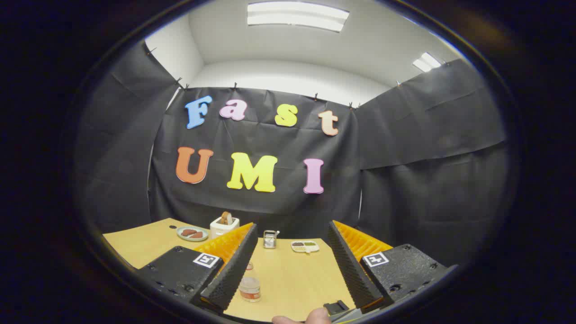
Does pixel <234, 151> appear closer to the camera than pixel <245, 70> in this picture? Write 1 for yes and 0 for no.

1

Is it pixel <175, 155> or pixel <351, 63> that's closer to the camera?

Pixel <175, 155>.

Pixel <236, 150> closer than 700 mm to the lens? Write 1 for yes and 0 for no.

0

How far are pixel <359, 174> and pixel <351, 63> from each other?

About 1998 mm.

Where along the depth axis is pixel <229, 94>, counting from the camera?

About 1196 mm.

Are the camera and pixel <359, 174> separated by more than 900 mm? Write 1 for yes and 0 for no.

1

